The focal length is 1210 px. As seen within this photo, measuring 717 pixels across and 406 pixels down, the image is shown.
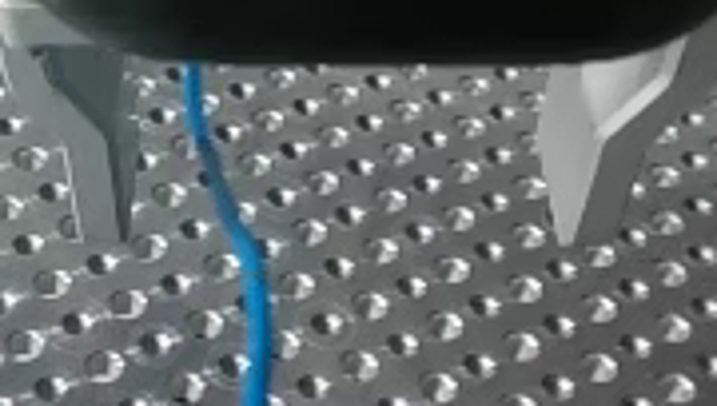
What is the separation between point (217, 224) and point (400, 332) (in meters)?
0.06

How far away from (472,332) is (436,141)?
74 millimetres

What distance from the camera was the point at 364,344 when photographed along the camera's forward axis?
312 millimetres

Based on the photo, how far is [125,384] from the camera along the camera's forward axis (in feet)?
0.95

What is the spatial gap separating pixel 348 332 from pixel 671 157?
13.3 centimetres

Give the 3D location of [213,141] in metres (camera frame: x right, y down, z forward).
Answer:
(-0.042, -0.018, 0.350)

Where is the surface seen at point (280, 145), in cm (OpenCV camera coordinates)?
(-2.3, -1.7, 35.6)

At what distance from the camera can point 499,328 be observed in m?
0.33

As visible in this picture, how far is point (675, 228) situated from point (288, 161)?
117mm

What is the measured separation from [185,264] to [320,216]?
0.140 feet

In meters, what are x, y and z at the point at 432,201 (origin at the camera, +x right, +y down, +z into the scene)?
(0.021, -0.001, 0.353)

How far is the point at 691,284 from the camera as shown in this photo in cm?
35.1

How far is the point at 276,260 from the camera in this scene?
325 mm

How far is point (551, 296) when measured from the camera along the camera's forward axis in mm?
337

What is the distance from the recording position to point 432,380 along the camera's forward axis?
0.31 m

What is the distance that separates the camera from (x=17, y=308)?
297mm

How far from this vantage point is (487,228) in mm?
349
